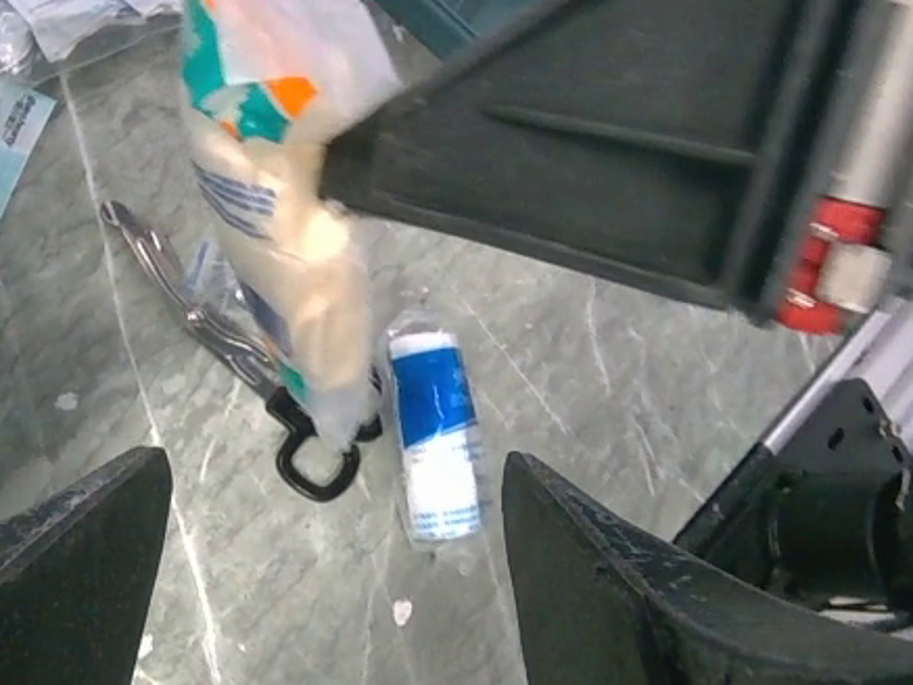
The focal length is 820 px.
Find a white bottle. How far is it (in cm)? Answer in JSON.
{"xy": [431, 389], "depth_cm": 33.2}
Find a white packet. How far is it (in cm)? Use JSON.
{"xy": [287, 61], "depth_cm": 14.3}
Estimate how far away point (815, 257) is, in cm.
12.0
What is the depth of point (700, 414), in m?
0.424
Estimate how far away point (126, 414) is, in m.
0.311
